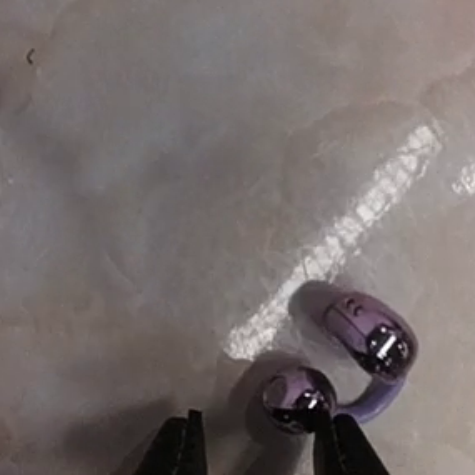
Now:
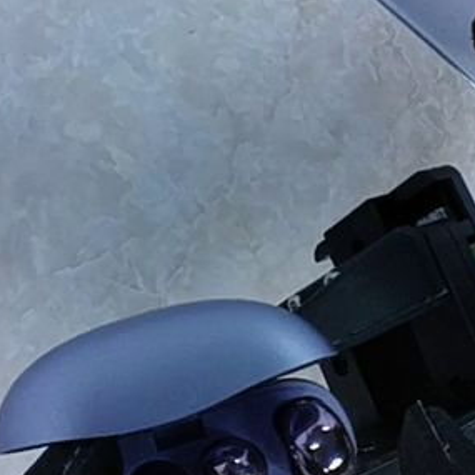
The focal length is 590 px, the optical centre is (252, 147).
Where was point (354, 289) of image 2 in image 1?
moved
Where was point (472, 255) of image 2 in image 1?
moved
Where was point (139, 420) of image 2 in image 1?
moved
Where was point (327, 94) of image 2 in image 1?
out of view
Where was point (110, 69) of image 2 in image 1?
out of view
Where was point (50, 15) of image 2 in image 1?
out of view
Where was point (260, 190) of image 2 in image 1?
out of view
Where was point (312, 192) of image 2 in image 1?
out of view
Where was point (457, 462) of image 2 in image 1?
on the gripper
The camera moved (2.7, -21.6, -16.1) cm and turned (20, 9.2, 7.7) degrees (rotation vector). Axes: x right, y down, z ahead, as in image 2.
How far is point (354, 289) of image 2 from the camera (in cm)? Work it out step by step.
In image 1: it moved, so can't triangulate
Estimated depth ≈ 13.2 cm
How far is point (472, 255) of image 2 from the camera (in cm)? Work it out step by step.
In image 1: it moved, so can't triangulate
Estimated depth ≈ 14.4 cm
